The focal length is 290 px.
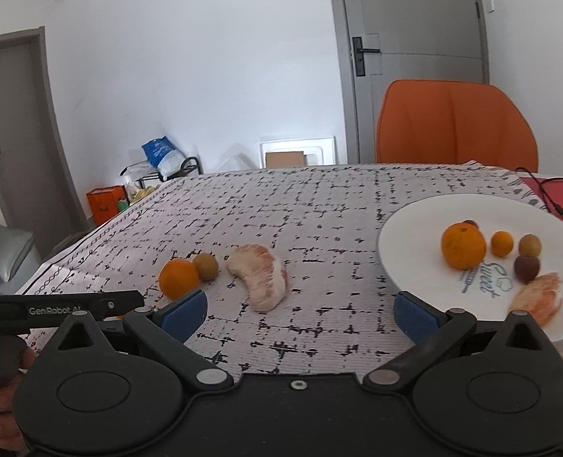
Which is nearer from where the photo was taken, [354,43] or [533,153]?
[533,153]

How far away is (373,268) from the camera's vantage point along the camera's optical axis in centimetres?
25.2

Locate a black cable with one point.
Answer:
(545, 195)

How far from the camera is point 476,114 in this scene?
62.2 centimetres

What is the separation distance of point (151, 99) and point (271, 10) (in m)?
1.055

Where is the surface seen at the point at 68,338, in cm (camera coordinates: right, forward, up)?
(-6.3, 6.5, -3.2)

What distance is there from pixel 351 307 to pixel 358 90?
5.122 feet

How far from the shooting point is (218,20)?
1463 mm

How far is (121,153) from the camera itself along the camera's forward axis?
2.123m

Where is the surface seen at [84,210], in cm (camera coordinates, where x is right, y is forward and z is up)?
(-192.2, 238.6, 16.7)

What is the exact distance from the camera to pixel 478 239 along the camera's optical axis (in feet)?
0.667

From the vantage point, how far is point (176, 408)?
0.046 m

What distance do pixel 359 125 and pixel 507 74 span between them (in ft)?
2.988

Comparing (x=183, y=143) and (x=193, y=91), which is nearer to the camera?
(x=193, y=91)

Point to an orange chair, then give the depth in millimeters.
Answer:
[455,123], 654 millimeters

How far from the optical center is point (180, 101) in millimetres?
1795

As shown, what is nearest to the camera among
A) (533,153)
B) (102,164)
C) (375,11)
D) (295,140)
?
(533,153)

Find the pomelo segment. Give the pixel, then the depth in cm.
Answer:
(260, 277), 24.6 cm

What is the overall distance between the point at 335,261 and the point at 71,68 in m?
2.899

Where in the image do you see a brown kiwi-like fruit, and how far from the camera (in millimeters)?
(206,266), 267 millimeters

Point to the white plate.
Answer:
(408, 221)

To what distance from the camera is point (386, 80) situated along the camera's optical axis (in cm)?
140.7
